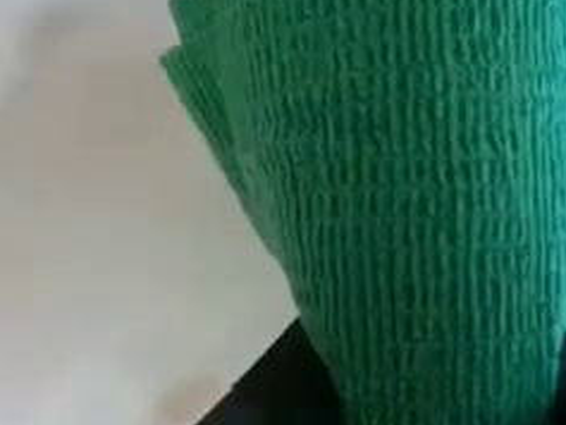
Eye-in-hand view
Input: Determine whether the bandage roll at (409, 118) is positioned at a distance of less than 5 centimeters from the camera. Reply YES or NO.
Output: NO
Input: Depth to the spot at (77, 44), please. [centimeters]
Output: 16.5 centimeters
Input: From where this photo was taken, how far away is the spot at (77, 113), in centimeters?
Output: 16.7 centimeters
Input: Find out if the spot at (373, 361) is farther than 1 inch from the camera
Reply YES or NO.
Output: YES
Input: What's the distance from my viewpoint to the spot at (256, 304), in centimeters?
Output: 18.3 centimeters
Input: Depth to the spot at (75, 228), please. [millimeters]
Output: 170 millimeters
